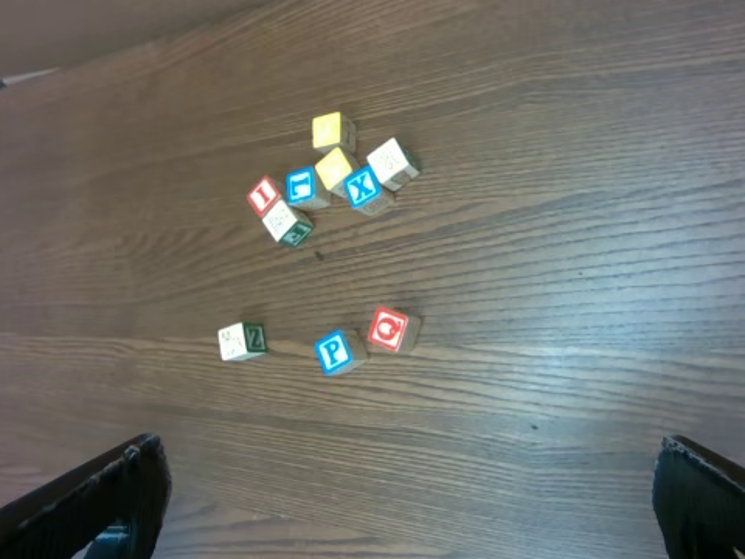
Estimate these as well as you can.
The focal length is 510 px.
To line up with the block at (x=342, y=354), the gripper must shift left.
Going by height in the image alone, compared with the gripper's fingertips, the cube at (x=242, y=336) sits higher.
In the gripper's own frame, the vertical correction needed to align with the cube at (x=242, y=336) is 17.5 centimetres down.
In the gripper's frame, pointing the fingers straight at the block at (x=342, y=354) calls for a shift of 5.8 centimetres left and 16.4 centimetres down.
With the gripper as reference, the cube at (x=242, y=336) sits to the left.
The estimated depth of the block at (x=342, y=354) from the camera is 42.4 centimetres.
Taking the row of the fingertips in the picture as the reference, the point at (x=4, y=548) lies below it.
